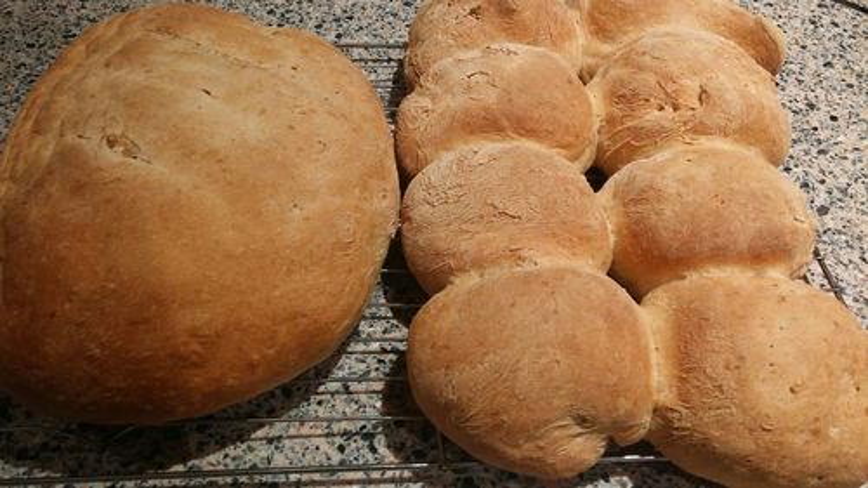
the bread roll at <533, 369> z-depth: 0.396 metres
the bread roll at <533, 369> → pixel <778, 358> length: 0.097 metres
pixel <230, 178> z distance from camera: 0.408 metres
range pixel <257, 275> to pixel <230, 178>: 0.041 metres
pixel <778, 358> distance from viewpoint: 0.403 metres
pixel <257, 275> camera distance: 0.399 metres
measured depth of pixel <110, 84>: 0.425 metres
